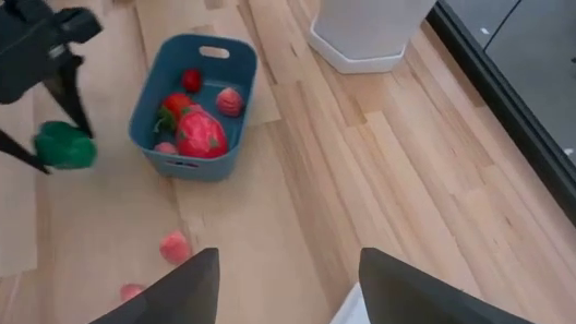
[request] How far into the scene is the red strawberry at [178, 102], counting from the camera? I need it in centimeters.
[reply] Roughly 36.8 cm from the viewpoint.
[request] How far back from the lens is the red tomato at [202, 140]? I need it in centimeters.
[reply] It's 33.5 cm away.
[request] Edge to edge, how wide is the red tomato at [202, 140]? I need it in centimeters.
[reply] About 4.4 cm, judging by the image.
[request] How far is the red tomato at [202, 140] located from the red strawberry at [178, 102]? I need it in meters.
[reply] Close to 0.064 m.
